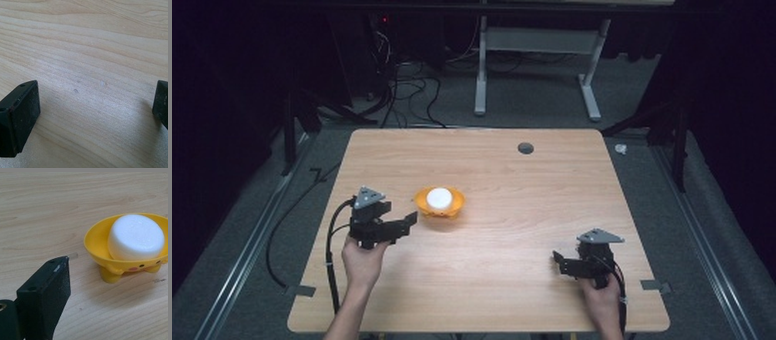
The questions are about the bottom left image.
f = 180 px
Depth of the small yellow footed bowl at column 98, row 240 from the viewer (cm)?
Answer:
Roughly 22.2 centimeters from the viewpoint.
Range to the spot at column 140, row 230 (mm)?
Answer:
It's about 200 millimeters away.
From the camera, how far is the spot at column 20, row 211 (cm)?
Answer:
Roughly 30.7 centimeters.
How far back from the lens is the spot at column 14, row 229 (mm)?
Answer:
About 283 millimeters from the camera.
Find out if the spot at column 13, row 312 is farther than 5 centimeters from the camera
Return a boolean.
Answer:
True
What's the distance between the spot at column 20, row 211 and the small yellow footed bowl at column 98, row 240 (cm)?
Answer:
Just about 15.3 centimeters.
